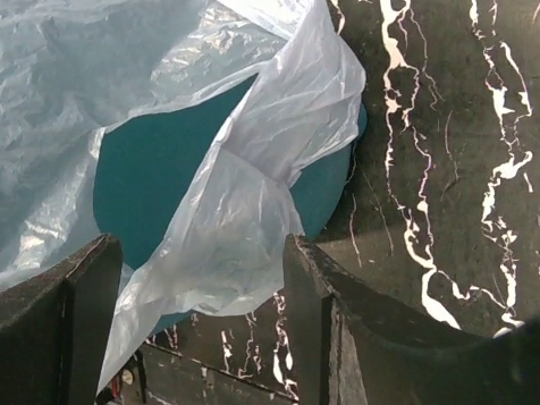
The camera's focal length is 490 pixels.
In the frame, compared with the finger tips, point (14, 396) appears lower.
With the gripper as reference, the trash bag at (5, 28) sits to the left.
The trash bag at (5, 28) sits 14 centimetres from the camera.
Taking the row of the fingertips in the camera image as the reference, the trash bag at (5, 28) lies above it.
